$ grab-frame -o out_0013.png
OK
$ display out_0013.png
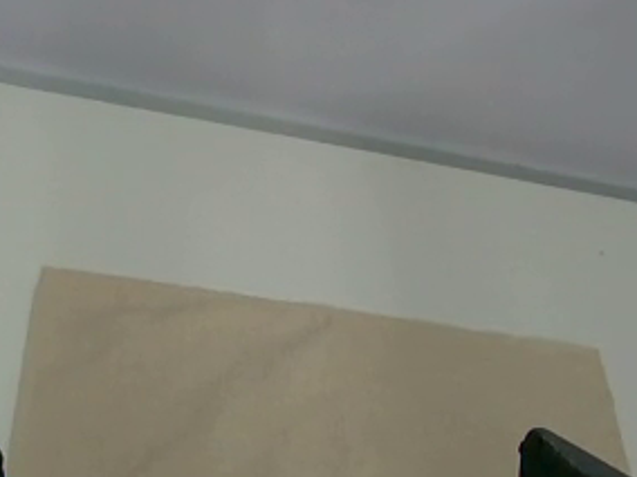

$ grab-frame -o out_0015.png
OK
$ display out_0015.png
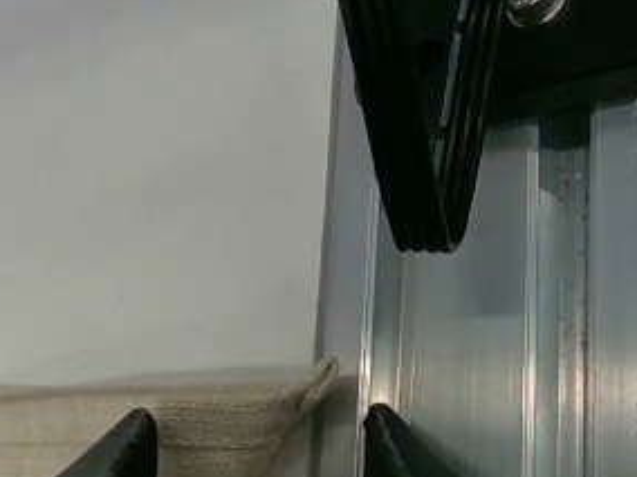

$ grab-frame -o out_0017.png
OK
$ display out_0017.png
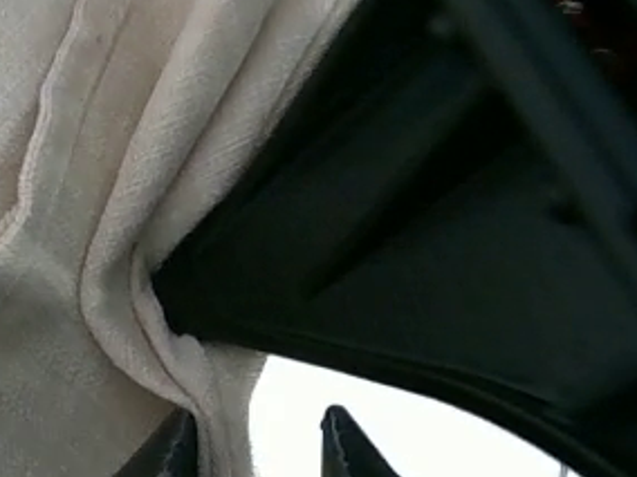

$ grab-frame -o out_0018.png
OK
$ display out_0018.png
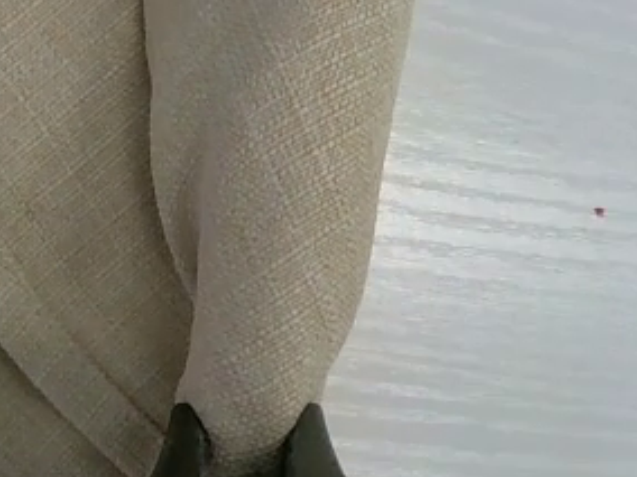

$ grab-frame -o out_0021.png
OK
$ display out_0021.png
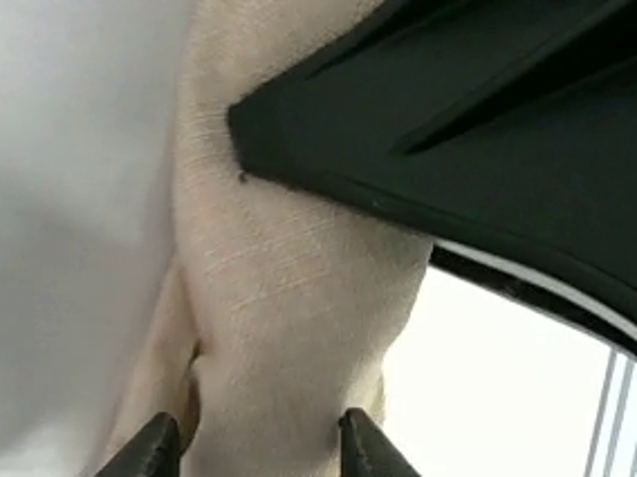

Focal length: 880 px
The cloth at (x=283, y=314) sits 15 cm from the camera.
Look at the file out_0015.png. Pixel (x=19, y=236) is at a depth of 23 cm.
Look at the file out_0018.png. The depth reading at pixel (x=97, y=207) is 16 cm.
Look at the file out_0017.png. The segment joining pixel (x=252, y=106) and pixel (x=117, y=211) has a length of 3 cm.
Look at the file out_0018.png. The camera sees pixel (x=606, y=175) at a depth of 18 cm.
